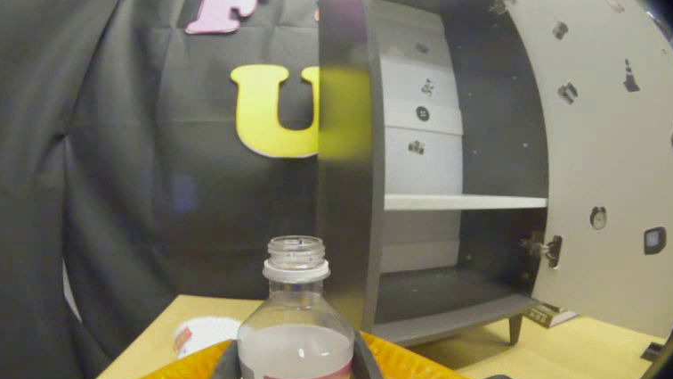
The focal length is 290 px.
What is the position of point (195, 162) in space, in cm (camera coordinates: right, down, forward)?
(-38.2, -8.6, 70.4)

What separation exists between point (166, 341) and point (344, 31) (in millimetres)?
765

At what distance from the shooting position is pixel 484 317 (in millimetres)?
390

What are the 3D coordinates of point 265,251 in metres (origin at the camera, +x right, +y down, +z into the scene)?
(-0.193, 0.194, 0.752)

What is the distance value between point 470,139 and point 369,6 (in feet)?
1.653

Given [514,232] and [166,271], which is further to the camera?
[166,271]

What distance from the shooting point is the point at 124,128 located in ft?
2.101

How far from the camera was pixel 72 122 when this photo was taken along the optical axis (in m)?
0.571

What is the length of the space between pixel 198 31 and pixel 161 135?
17.35 inches

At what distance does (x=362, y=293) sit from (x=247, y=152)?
0.556m

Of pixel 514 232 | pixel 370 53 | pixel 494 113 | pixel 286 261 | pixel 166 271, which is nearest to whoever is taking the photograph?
pixel 286 261

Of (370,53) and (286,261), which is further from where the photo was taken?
(370,53)

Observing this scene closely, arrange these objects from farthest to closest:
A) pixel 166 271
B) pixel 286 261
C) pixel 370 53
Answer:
pixel 166 271, pixel 370 53, pixel 286 261

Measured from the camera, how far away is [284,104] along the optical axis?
77.9 cm

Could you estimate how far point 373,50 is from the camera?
1.056 feet

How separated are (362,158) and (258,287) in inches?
23.37

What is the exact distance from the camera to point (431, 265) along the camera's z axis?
2.227 feet

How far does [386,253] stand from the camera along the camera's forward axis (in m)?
0.646

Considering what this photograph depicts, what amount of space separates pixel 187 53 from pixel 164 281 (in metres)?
0.808

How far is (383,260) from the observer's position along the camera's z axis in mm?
644

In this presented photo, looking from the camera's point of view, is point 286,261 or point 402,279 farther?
point 402,279

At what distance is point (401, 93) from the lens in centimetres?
68.0

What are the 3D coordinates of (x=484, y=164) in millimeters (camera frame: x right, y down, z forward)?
(374, -72, 644)
